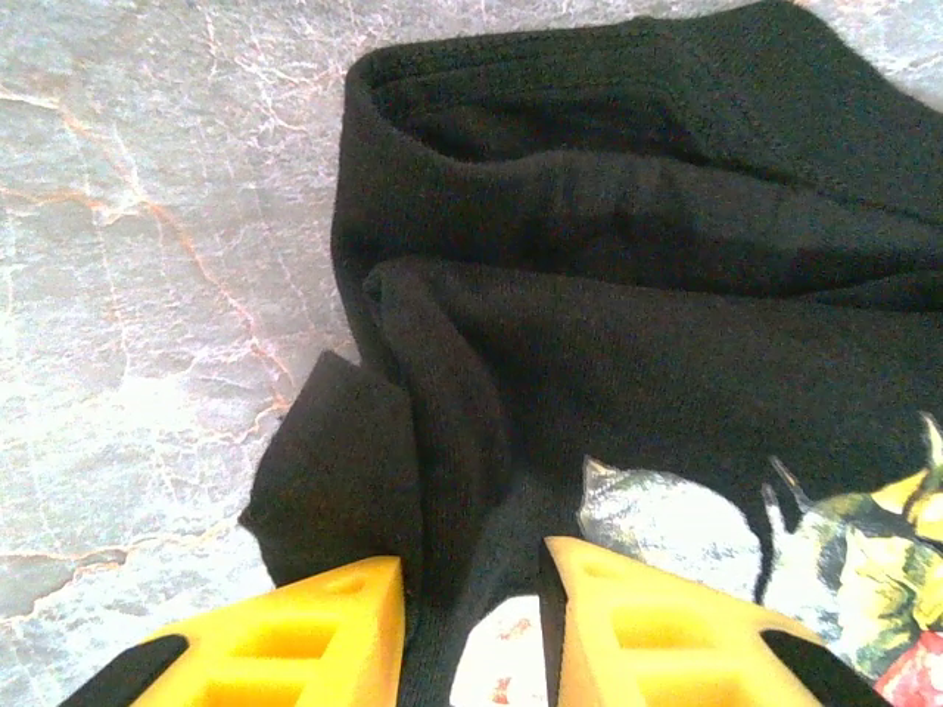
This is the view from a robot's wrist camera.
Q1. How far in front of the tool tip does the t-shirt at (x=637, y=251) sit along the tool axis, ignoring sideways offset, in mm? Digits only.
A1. 46

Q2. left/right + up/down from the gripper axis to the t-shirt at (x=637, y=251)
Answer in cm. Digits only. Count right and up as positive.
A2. [3.3, 4.0]

